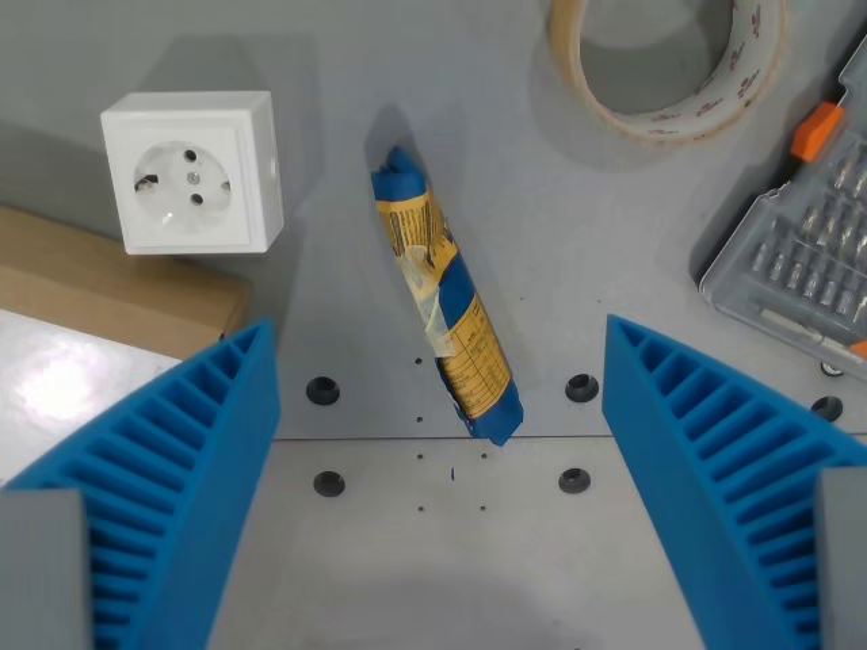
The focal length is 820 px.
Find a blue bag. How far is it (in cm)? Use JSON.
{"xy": [443, 298], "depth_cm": 38.2}
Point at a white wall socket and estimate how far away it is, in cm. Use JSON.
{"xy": [195, 172], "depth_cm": 35.9}
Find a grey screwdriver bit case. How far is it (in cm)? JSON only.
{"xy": [799, 251], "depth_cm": 39.1}
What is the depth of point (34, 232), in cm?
37.8
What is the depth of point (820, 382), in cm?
44.4
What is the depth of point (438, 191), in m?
0.394
